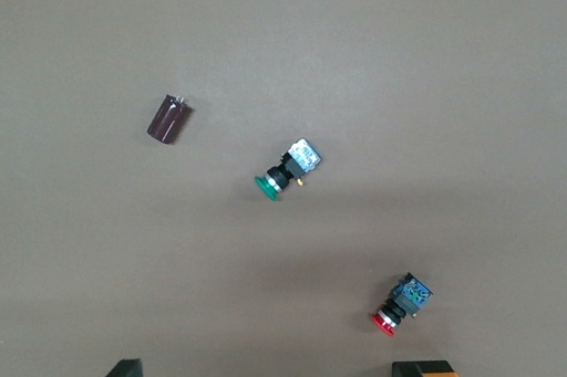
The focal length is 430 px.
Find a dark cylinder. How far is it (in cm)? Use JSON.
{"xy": [173, 114], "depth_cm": 49.2}
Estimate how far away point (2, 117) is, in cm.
51.6
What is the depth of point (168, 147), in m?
0.522
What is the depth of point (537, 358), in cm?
57.4
